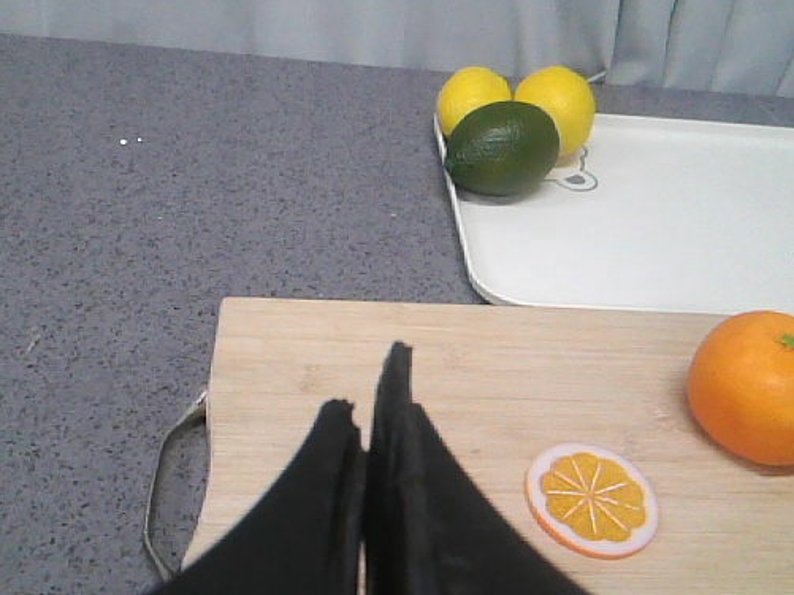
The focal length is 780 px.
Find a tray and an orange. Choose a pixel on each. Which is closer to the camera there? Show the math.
Tray: at (675, 216), depth ≈ 56.9 cm
Orange: at (775, 386), depth ≈ 35.1 cm
Comparison: 35.1 < 56.9
Closer to the camera: orange
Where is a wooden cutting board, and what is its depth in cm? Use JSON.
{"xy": [761, 573], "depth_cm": 32.9}
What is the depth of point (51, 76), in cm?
64.5
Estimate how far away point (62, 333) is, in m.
0.413
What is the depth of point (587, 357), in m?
0.422
